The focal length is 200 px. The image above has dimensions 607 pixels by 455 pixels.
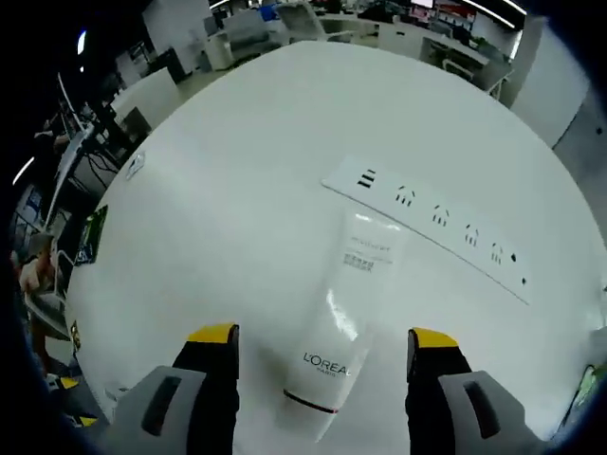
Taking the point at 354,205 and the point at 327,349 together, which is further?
the point at 354,205

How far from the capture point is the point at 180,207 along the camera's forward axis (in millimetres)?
201

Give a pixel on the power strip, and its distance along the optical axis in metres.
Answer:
(428, 223), 0.176 metres

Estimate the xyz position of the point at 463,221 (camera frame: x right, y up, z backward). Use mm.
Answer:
(158, 17, -174)

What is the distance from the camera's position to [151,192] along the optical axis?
21.8cm

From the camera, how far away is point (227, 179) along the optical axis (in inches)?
8.29

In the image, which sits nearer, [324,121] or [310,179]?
[310,179]

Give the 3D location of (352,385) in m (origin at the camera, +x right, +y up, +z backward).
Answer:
(0.029, -0.118, -0.127)

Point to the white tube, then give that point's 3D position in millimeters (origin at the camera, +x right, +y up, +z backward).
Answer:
[344, 332], at (23, -75, -145)

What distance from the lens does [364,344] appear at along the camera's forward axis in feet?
0.46

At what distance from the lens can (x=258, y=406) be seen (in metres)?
0.12

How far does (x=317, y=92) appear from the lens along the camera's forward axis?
0.904 ft

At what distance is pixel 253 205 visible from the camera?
194 millimetres

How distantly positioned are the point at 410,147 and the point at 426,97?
0.19 meters

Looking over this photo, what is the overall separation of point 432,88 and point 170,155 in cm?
52.8

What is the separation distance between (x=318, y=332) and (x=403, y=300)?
7.5 cm

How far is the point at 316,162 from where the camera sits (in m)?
0.21

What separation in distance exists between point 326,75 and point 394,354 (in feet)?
1.50

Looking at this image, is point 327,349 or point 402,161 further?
point 402,161
